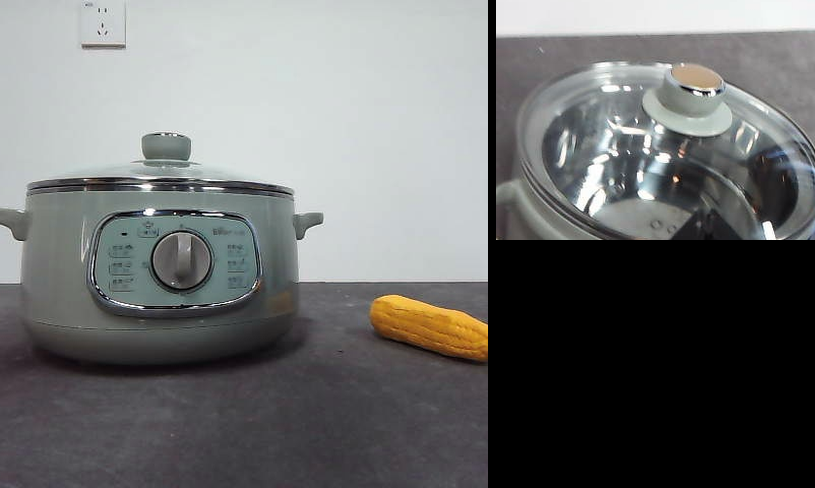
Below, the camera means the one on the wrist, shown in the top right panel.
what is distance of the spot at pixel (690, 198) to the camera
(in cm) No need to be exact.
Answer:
43
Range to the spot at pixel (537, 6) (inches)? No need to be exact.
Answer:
29
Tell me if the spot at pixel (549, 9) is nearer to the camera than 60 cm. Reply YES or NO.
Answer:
NO
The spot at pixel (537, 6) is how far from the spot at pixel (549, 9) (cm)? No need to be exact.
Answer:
2
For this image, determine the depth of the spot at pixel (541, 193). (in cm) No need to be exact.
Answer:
28
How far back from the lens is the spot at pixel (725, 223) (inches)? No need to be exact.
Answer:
4
